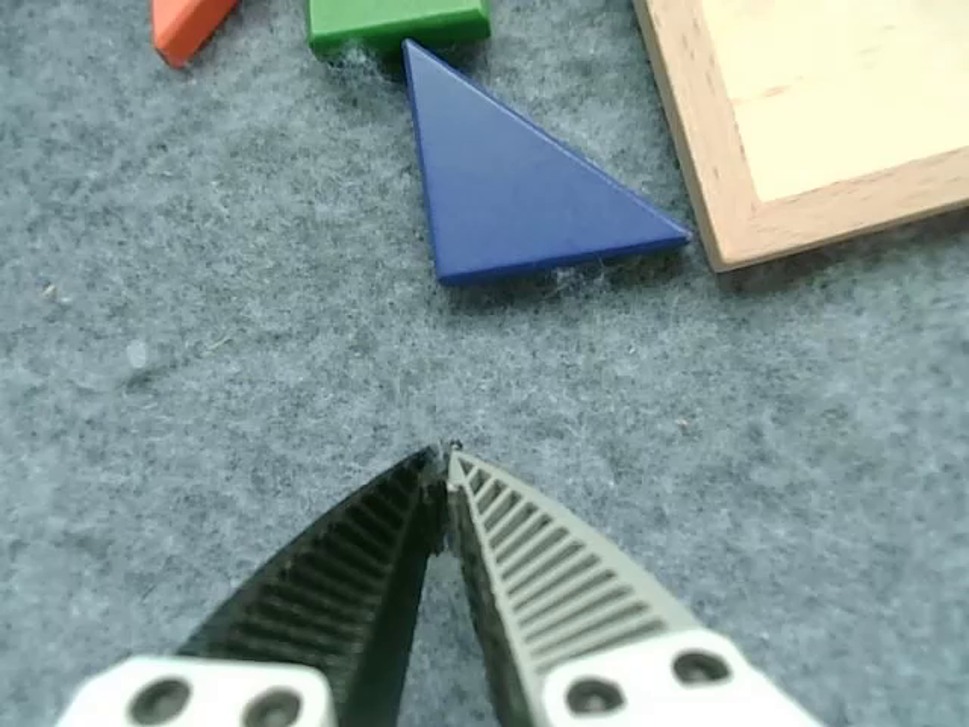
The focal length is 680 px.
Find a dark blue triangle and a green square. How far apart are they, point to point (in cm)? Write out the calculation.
Dark blue triangle: at (515, 190), depth ≈ 12.6 cm
Green square: at (395, 23), depth ≈ 13.0 cm
Offset in the image plane ≈ 3.9 cm
Depth offset = 13.0 - 12.6 = 0.4 cm
Distance = sqrt(offset in the image plane^2 + depth offset^2) = sqrt(3.9^2 + 0.4^2) = 3.9 cm
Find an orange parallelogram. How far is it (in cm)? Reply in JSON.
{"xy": [186, 23], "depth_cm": 13.6}
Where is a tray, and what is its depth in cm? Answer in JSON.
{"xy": [709, 153], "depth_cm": 12.4}
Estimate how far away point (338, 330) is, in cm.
13.8
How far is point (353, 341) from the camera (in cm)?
13.8
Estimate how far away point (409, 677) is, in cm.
13.4
